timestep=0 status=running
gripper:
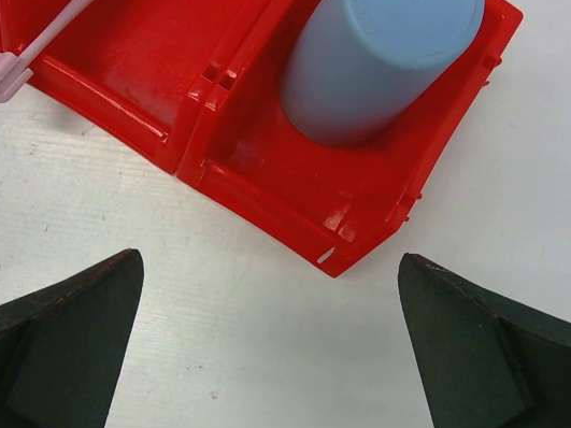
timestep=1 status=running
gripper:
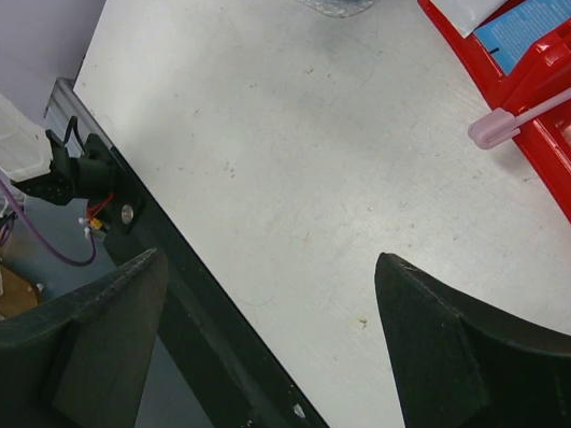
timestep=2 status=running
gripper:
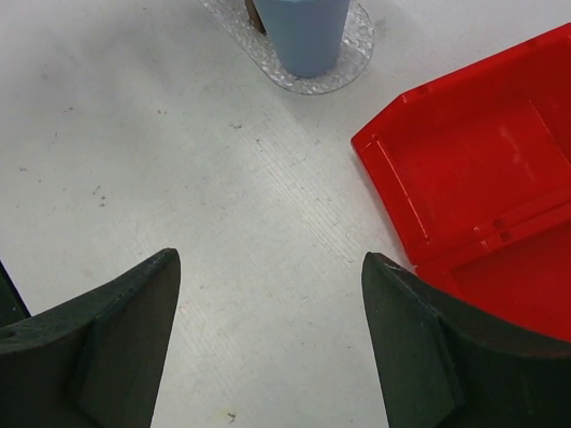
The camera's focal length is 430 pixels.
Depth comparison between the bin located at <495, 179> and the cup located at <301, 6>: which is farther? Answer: the bin
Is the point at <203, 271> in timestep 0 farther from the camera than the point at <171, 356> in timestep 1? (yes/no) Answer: no
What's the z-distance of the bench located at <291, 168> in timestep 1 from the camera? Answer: 0.459 metres
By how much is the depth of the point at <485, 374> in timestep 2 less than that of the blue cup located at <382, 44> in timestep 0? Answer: 0.104 metres
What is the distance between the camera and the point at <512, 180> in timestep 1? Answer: 0.328 metres
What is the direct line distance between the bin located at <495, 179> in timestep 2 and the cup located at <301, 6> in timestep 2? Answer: 0.224 metres
